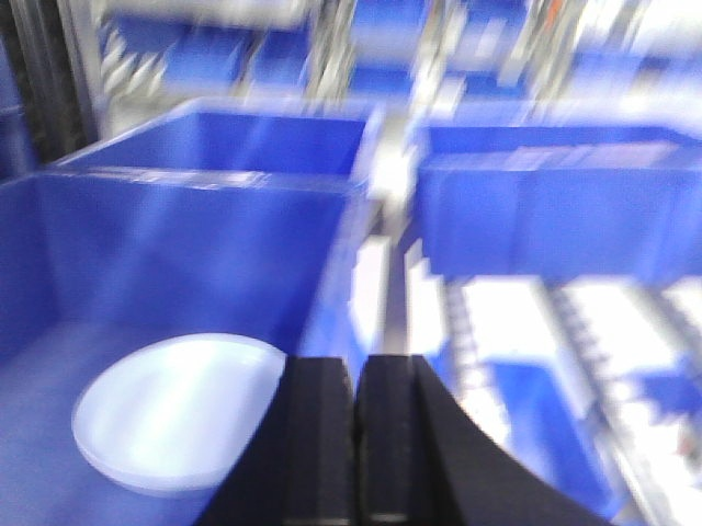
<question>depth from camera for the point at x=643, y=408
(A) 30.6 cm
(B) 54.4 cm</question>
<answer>B</answer>
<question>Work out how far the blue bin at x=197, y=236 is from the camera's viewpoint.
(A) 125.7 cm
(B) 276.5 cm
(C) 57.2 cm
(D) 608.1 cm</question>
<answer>C</answer>
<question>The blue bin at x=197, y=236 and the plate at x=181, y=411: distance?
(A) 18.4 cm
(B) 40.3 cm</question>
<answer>A</answer>
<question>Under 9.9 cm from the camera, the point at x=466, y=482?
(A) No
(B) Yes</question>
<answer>B</answer>
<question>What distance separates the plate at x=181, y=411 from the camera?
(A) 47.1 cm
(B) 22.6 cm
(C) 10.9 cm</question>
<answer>A</answer>
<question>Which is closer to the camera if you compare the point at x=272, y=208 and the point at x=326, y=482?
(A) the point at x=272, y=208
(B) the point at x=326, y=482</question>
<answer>B</answer>
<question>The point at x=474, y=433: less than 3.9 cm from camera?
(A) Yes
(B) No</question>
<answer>B</answer>
